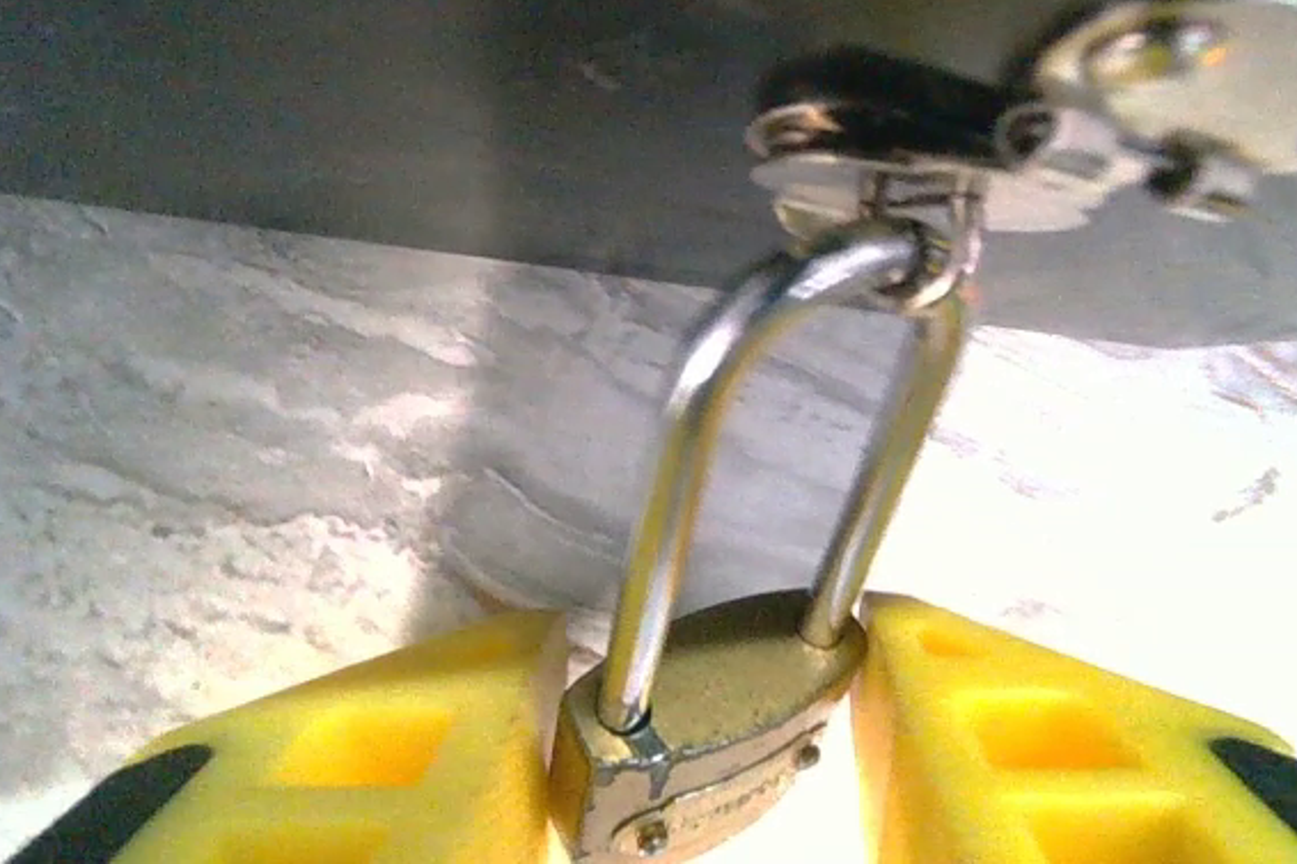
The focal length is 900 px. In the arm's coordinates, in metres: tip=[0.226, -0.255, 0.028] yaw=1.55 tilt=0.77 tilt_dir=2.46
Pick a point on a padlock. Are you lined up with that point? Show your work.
Padlock: at (672, 755)
Where the gripper would land, going straight down: (699, 653)
Error right in the picture ~ -0.012 m
Error up in the picture ~ -0.003 m
Picture right, in the arm's axes = (cos(yaw), sin(yaw)) = (cos(1.55), sin(1.55)) = (0.021, 1.000)
Picture up, in the arm's axes = (-sin(yaw), cos(yaw)) = (-1.000, 0.021)
Move = error right * picture right + error up * picture up = -0.012 * (0.021, 1.000) + (-0.003) * (-1.000, 0.021) = (0.003, -0.012) m
Goal = tip + move = (0.226, -0.255) + (0.003, -0.012) = (0.229, -0.267) m
Length of the move = sqrt(0.003**2 + (-0.012)**2) = 0.012 m
Lined up (within 0.02 m)? 0.012 < 0.02, so yes
